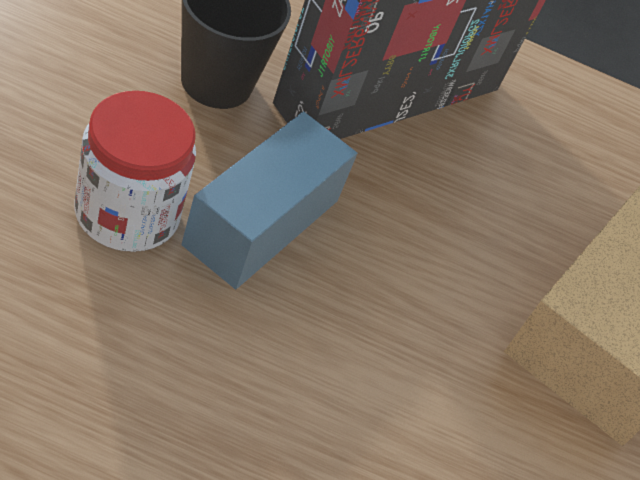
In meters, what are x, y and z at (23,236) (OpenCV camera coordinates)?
(-0.211, -0.002, 0.793)

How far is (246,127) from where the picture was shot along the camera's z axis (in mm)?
910

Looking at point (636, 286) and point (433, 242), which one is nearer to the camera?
point (636, 286)

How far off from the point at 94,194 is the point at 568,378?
36.2 cm

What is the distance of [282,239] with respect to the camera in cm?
82.5

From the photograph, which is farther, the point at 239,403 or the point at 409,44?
the point at 409,44

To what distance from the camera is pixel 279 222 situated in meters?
0.789

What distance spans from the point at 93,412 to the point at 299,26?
0.336 meters

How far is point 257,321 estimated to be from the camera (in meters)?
0.800

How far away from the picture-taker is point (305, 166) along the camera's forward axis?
2.683ft

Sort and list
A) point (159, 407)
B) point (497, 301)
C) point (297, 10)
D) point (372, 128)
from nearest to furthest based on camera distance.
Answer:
point (159, 407)
point (497, 301)
point (372, 128)
point (297, 10)

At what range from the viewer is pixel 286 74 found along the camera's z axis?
90.0cm

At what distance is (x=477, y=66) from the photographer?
0.957 m

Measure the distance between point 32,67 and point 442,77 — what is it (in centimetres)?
33.6

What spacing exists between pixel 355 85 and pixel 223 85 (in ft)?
0.346

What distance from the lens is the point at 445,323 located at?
0.841 meters

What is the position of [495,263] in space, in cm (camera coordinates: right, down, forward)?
(14.0, 1.9, 88.9)

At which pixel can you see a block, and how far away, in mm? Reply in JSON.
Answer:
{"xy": [267, 199], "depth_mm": 790}

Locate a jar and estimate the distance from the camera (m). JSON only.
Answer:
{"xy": [134, 170], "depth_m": 0.735}
